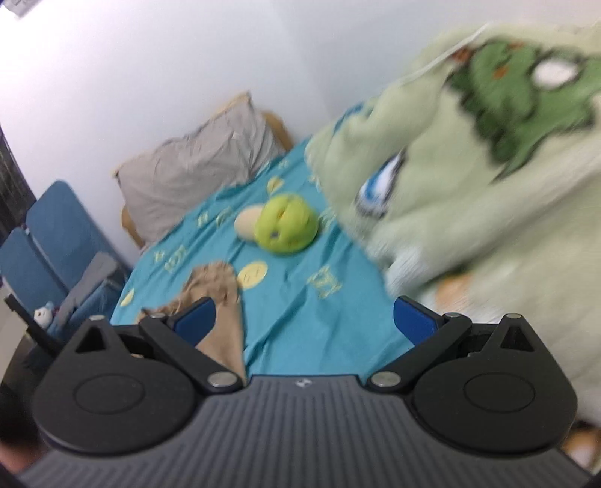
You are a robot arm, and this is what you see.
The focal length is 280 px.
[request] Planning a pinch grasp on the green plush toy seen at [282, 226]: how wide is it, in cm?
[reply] 11.0cm
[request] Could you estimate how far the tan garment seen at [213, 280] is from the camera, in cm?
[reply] 49.5cm
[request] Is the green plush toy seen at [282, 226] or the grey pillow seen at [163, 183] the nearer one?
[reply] the green plush toy
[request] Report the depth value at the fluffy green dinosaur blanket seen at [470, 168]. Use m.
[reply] 0.192m
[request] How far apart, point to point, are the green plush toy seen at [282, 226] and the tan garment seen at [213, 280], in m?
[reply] 0.165m
